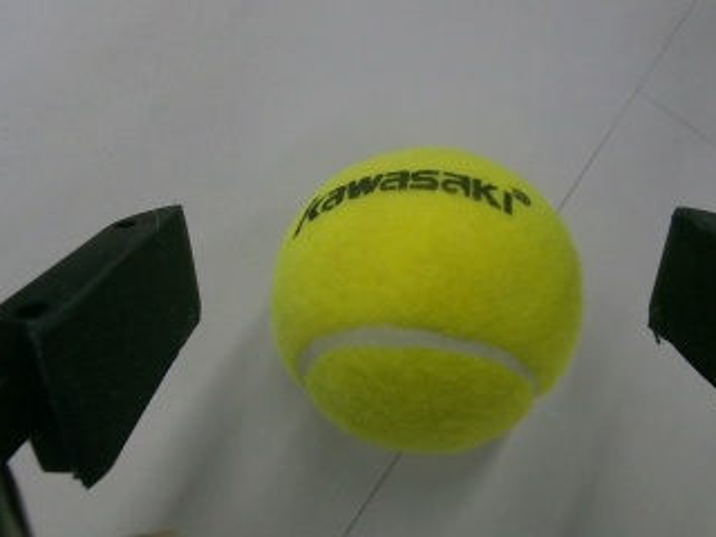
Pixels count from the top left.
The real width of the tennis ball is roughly six centimetres.
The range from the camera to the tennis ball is eight centimetres.
